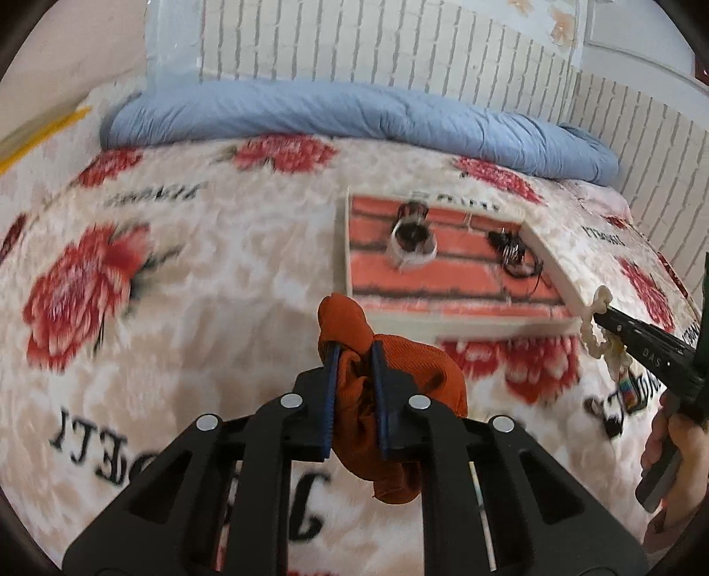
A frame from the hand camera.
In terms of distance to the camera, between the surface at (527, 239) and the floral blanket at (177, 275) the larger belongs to the surface at (527, 239).
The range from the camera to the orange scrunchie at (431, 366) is 10.5 cm.
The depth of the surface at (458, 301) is 29.7 cm.
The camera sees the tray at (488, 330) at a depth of 25.0 cm.
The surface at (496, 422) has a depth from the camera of 6.3 cm.
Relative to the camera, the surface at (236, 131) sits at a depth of 62.2 cm.
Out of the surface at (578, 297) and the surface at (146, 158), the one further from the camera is the surface at (146, 158).
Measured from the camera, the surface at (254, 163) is 51.4 cm away.
